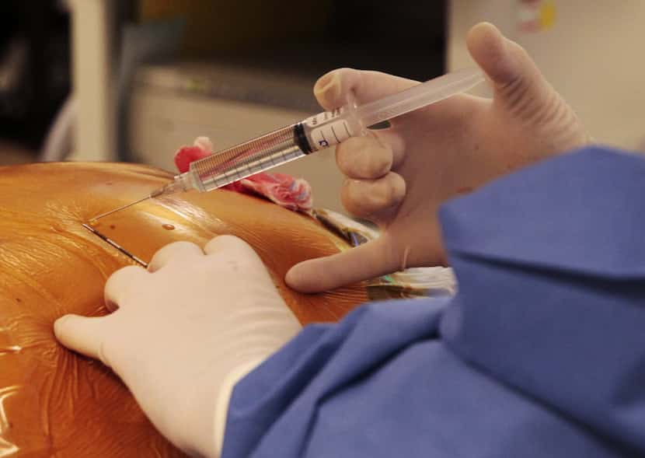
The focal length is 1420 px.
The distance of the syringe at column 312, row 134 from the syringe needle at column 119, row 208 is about 10.3 cm.
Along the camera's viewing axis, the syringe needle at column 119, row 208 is 68.5 cm out.
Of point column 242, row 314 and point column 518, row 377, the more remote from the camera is point column 242, row 314.
